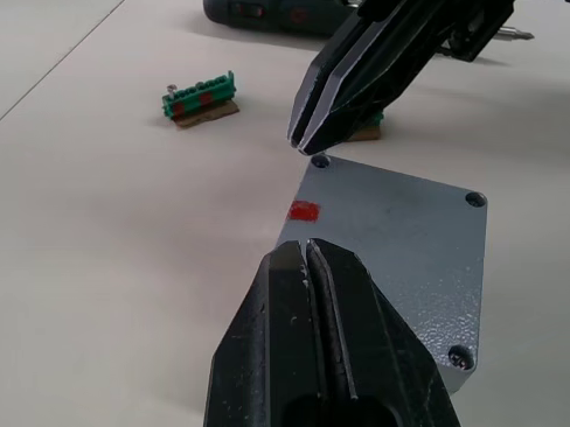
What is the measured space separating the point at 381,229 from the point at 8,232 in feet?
0.61

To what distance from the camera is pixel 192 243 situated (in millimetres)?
225

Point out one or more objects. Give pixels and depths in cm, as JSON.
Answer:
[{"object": "black electric screwdriver", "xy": [277, 6], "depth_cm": 32.2}]

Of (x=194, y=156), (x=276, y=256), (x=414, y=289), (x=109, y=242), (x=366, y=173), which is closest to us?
(x=276, y=256)

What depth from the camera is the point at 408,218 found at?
0.17m

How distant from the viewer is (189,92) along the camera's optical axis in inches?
10.96

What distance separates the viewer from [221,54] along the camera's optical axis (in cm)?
33.0

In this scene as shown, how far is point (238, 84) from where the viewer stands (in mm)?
309

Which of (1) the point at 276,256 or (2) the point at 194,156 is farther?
(2) the point at 194,156

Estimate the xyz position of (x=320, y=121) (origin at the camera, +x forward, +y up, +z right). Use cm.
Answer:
(16.7, 3.3, 1.3)

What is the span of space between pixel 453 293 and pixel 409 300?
0.01m

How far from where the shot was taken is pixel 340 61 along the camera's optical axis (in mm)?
167

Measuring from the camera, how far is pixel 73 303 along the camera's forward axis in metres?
0.20

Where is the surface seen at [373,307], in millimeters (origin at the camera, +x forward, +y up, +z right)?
(70, -14, 13)

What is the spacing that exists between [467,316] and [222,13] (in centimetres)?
28.1

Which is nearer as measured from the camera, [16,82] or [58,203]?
[58,203]

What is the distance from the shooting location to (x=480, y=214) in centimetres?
17.4

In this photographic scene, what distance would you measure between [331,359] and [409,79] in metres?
0.14
